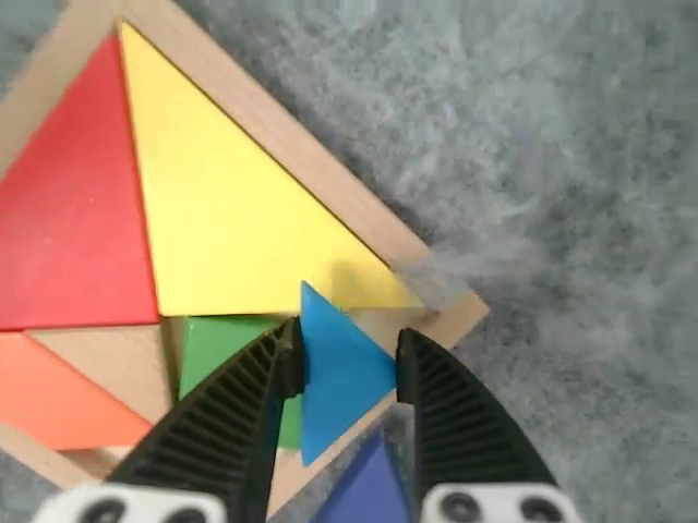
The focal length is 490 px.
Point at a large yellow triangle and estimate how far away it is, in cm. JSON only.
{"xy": [229, 207], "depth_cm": 12.2}
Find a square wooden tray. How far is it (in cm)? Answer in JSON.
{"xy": [317, 177], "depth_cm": 12.2}
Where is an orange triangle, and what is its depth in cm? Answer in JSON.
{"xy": [55, 398], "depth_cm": 13.3}
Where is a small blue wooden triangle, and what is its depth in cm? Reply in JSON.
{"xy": [333, 382], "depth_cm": 11.9}
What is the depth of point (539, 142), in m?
0.130
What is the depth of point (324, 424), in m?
0.120
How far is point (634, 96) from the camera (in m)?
0.127
